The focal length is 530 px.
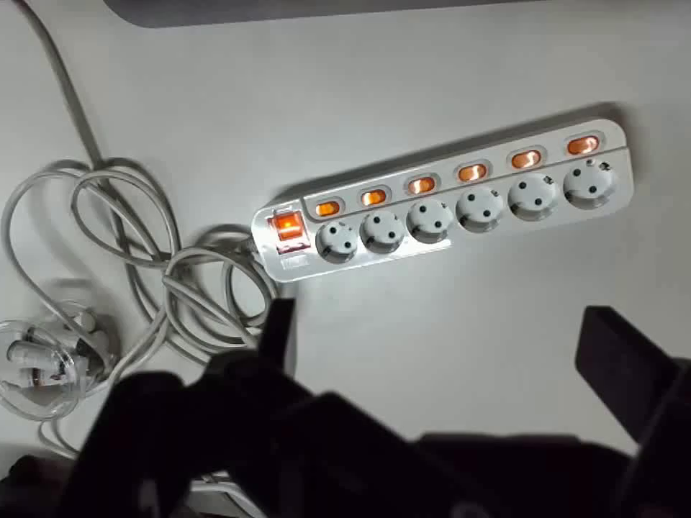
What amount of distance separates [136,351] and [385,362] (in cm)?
26.8

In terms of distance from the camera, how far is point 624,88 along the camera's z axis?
1.392ft

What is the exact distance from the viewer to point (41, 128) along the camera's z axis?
0.530m

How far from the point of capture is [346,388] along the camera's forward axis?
0.567 meters

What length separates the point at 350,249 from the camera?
489 millimetres

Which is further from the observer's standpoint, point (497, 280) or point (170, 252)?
point (170, 252)

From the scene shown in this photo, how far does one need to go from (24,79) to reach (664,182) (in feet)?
1.953

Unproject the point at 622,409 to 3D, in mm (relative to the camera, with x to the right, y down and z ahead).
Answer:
(72, 39, 138)

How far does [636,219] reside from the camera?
45.5 centimetres

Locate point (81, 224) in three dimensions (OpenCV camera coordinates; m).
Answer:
(-0.273, -0.035, 0.544)

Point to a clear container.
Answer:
(40, 366)

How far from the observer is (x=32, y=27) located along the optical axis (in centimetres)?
49.7

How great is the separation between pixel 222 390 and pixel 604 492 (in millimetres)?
73

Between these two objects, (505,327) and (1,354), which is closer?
(505,327)

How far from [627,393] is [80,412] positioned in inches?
26.38

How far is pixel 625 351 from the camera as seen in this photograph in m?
0.136

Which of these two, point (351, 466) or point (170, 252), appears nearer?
point (351, 466)

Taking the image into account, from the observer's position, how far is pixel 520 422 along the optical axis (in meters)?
0.539
